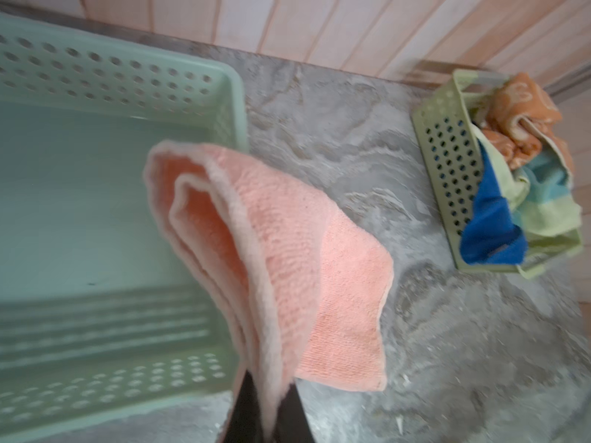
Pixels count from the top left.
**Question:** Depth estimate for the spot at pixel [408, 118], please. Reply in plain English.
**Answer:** The depth is 464mm.

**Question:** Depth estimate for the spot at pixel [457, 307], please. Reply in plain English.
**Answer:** The depth is 425mm.

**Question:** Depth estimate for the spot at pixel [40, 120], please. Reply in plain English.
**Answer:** The depth is 211mm.

